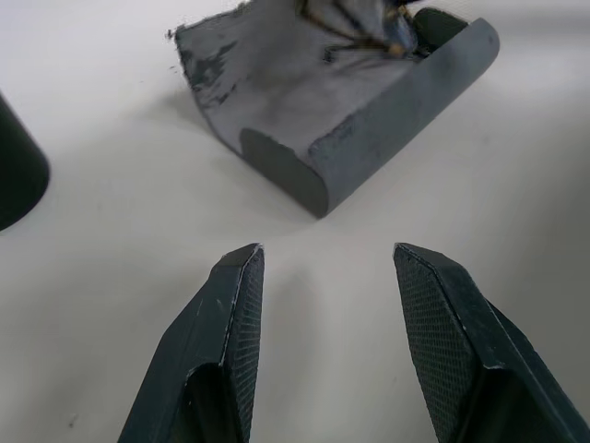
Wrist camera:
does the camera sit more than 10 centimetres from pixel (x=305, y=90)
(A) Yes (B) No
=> (A)
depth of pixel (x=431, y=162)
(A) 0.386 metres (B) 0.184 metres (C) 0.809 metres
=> (B)
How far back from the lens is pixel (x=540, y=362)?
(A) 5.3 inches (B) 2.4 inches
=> (B)
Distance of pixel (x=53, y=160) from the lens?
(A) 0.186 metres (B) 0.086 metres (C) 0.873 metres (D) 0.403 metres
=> (A)
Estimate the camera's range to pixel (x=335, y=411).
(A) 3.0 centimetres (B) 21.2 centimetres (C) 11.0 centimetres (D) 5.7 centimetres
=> (C)
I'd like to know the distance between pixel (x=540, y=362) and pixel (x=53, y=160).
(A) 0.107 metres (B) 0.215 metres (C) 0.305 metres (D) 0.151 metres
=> (B)
